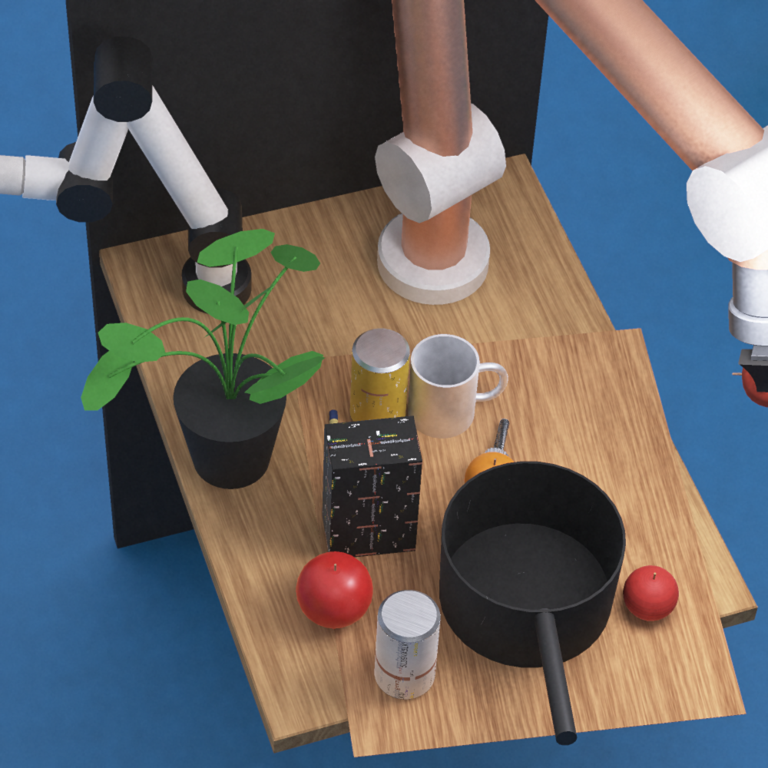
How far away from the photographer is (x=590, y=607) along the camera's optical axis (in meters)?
2.638

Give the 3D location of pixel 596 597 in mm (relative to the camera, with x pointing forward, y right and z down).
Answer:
(2628, 226, 227)

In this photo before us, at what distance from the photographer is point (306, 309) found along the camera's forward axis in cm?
301.1

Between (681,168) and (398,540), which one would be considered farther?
(681,168)

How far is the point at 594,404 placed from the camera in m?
2.933

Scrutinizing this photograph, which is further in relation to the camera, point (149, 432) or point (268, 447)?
point (149, 432)

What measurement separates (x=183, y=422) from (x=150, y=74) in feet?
1.274

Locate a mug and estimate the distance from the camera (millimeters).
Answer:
(447, 385), 2935 millimeters

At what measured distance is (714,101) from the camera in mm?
2456

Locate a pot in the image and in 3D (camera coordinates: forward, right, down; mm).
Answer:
(531, 565), at (2780, 167, 205)

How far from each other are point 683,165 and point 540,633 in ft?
5.398

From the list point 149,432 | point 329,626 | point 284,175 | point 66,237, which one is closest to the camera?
point 329,626

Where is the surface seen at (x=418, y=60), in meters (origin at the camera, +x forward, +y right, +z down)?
(2.772, 0.038, -0.364)

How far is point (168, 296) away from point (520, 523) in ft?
1.755

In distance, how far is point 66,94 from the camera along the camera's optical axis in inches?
162.62

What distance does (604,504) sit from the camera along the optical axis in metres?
2.715

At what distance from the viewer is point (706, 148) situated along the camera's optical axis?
8.040ft

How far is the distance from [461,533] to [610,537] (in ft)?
0.559

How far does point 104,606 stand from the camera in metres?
3.498
